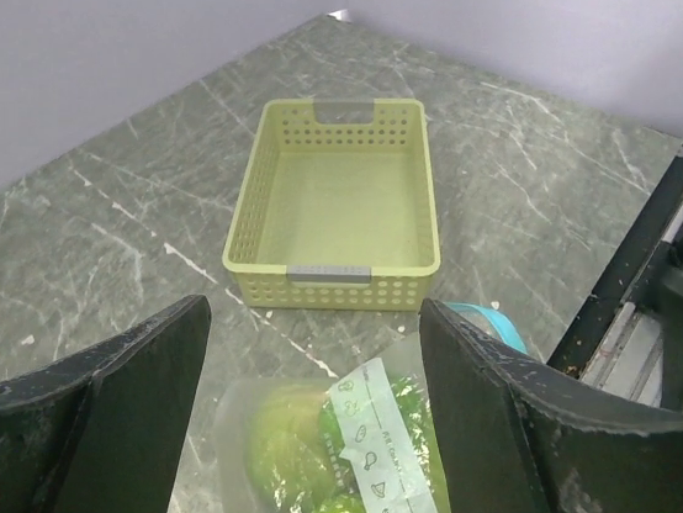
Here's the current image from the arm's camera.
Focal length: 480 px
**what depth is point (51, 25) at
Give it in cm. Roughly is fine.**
61 cm

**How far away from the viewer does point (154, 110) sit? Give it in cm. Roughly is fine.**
78 cm

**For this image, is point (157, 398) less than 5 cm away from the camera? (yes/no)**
No

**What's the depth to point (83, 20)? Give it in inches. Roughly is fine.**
25 in

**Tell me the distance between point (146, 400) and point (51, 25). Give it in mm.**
689 mm

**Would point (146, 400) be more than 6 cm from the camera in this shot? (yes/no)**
Yes

